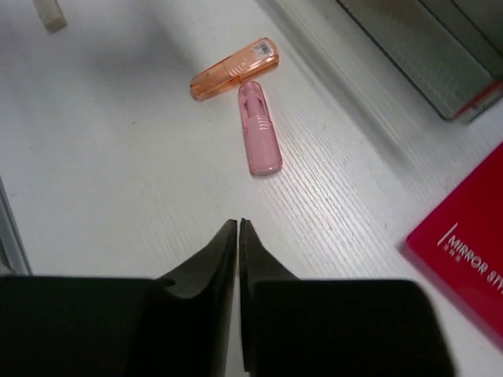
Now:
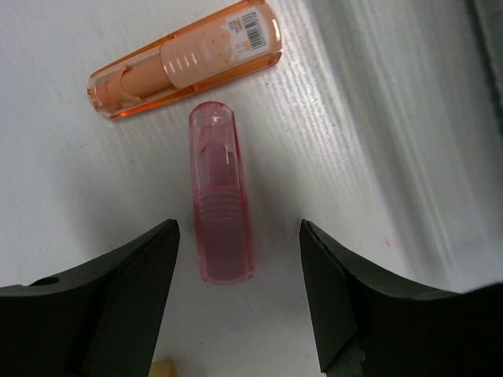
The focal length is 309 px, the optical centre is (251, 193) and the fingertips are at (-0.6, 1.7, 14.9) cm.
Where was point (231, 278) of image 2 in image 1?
[268, 167]
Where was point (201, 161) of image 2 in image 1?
[245, 108]
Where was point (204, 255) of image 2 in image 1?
[251, 154]
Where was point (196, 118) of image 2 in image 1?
[242, 88]
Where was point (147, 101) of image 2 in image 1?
[218, 86]
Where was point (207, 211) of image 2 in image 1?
[250, 128]
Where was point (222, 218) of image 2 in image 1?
[259, 131]
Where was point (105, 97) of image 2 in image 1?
[199, 87]
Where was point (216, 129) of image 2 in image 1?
[252, 90]
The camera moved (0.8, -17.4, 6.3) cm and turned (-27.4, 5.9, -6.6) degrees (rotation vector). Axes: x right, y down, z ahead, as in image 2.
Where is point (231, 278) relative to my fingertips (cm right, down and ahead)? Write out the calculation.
Same point in image 1: (268, 167)
Lens distortion: small
With the camera's turn undone = (268, 167) rotated by (27.4, -5.9, 6.6) degrees = (249, -1)
Disparity in y = -1 - 278 = -279 px
Pixels from centre = -1 - 193 = -194 px
Depth = (focal length * move down - pixels from centre * move ahead) / disparity = (309 * (-17.4) - (-194) * 6.3) / (-279) = (-5376.6 - (-1222.2)) / (-279) = -4154.4 / (-279) = 14.9 cm
Right of the camera = (x - centre x) * depth / focal length = (231 - 251) * 14.9 / 309 = -1.0 cm
Down from the camera = (y - centre y) * depth / focal length = (278 - 193) * 14.9 / 309 = 4.1 cm
Offset = (right, down, depth) - fingertips = (-1.0, 4.1, 14.9) - (-0.6, 1.7, 14.9) = (-0.4, 2.4, 0.0) cm
Would closing now pinch that exact spot? maybe
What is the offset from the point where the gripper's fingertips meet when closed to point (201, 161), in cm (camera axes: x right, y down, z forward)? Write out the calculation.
Same point in image 1: (245, 108)
Lens distortion: small
With the camera's turn undone = (245, 108) rotated by (27.4, -5.9, 6.6) degrees = (229, -97)
Disparity in y = -97 - 161 = -258 px
Pixels from centre = -97 - 193 = -290 px
Depth = (focal length * move down - pixels from centre * move ahead) / disparity = (309 * (-17.4) - (-290) * 6.3) / (-258) = (-5376.6 - (-1827)) / (-258) = -3549.6 / (-258) = 13.8 cm
Right of the camera = (x - centre x) * depth / focal length = (201 - 251) * 13.8 / 309 = -2.2 cm
Down from the camera = (y - centre y) * depth / focal length = (161 - 193) * 13.8 / 309 = -1.4 cm
Offset = (right, down, depth) - fingertips = (-2.2, -1.4, 13.8) - (-0.6, 1.7, 14.9) = (-1.6, -3.1, -1.1) cm
Would closing now pinch that exact spot? no
